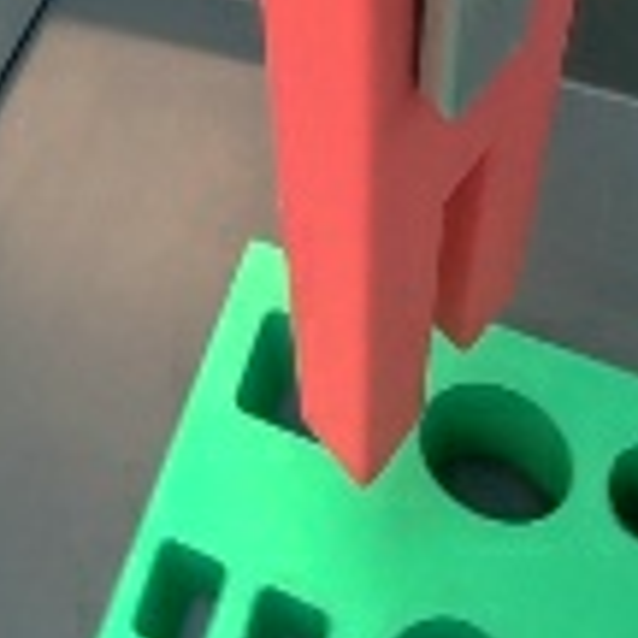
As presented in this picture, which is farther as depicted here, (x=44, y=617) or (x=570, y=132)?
(x=570, y=132)

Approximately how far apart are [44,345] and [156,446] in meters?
0.071

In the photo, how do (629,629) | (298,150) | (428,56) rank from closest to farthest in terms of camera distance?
1. (428,56)
2. (298,150)
3. (629,629)

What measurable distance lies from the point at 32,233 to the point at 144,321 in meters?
0.075

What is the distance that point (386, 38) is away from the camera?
0.129 meters

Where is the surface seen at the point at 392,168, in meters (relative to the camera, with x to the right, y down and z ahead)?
(0.012, -0.019, 0.154)

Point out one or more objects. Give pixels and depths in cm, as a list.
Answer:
- bar (363,73): 13.2 cm
- block (605,635): 30.8 cm

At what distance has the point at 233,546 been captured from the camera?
1.101 feet

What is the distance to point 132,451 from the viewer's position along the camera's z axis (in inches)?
16.18

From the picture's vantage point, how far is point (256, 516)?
0.338 metres

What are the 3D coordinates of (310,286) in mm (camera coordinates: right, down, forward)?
(-2, -5, 187)

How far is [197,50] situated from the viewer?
496 mm

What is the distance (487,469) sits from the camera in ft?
1.246

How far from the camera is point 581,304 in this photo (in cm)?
40.9

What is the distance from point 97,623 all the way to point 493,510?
0.162m

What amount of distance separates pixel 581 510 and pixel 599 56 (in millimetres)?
194

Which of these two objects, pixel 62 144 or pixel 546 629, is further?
pixel 62 144

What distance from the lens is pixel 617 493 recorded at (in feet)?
1.133
